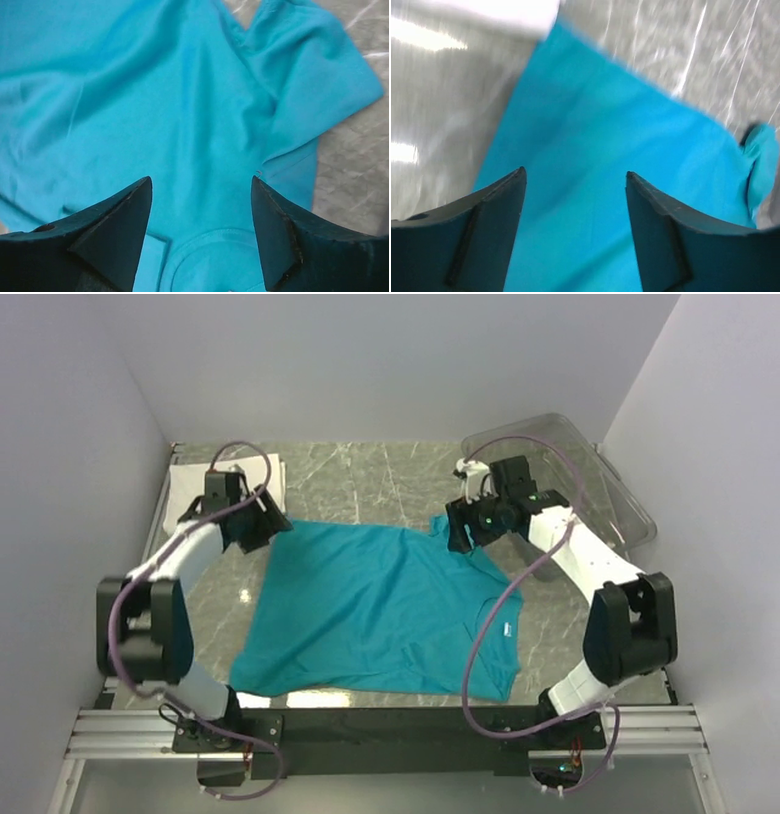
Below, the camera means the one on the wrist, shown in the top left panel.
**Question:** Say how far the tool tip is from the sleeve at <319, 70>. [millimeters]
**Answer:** 150 mm

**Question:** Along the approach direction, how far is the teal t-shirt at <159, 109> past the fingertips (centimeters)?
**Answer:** 12.4 cm

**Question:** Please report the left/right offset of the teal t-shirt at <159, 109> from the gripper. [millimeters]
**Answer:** Left 48 mm

